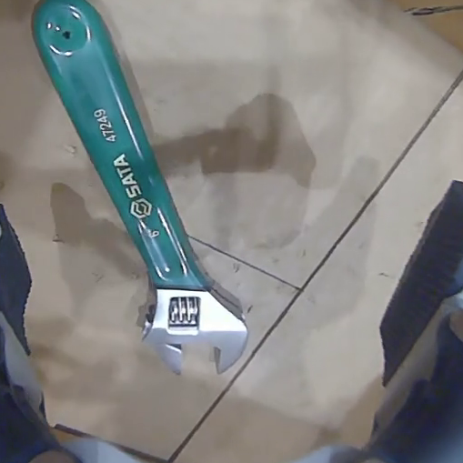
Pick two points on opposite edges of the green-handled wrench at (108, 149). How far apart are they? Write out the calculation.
Physical size ≈ 14.1 cm
Edge pixels: (38, 3), (201, 341)
Apparent size = √((201 − 38)² + (341 − 3)²) = 375 px
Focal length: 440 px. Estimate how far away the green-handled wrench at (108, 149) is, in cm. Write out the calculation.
Depth = focal length × physical size ÷ apparent size = 440 × 14.1 ÷ 375 = 16.5 cm
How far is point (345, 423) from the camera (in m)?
0.21
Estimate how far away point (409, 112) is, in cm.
16.0
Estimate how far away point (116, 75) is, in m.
0.14
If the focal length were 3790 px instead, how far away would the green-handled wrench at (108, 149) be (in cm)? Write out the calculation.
Depth = focal length × physical size ÷ apparent size = 3790 × 14.1 ÷ 375 = 142.5 cm
